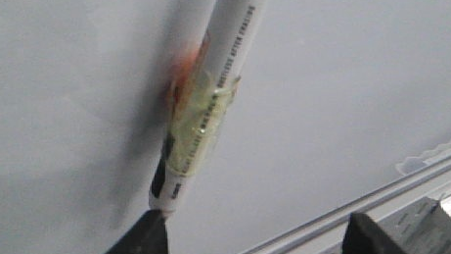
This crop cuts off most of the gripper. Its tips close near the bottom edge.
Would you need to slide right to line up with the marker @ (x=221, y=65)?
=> No
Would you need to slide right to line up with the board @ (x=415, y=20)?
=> Yes
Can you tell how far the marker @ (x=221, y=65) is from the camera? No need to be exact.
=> 153 millimetres
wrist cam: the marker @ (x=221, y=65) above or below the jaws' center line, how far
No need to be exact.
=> 31 millimetres up
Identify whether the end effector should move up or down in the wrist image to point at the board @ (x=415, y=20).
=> Up
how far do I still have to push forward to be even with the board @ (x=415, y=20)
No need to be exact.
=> 147 millimetres
